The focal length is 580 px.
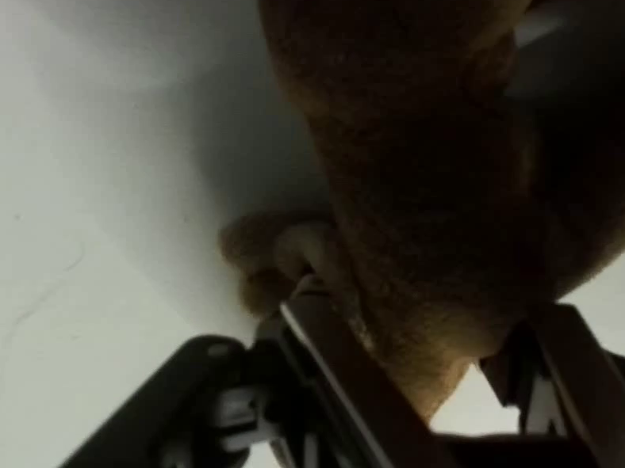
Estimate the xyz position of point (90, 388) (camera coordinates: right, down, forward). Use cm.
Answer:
(-8.2, 5.7, 21.3)

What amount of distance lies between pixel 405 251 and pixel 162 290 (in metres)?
0.101

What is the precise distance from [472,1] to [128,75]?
106mm

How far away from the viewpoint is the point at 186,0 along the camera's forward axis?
16.5cm

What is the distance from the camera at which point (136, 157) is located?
0.596 feet

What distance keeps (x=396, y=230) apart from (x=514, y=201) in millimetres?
26

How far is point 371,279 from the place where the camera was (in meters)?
0.134

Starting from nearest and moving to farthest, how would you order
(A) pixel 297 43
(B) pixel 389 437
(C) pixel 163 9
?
(B) pixel 389 437
(A) pixel 297 43
(C) pixel 163 9

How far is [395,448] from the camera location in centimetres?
8.3

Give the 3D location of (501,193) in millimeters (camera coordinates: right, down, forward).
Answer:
(41, -9, 127)

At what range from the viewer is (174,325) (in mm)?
202

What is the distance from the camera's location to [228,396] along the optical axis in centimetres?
10.8

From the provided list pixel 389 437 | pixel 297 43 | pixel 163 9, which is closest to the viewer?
pixel 389 437

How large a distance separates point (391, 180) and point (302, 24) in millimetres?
38

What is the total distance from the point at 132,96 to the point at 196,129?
2.1 centimetres

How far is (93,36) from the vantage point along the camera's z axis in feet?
0.554

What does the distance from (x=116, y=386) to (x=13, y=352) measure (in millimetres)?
39

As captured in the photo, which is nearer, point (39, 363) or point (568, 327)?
point (568, 327)

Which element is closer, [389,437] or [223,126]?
[389,437]

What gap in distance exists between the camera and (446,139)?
0.412 ft

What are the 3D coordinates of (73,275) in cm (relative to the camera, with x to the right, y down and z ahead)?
(-8.2, 1.4, 19.7)

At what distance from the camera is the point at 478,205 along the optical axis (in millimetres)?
127

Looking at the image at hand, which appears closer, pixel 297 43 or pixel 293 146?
pixel 297 43
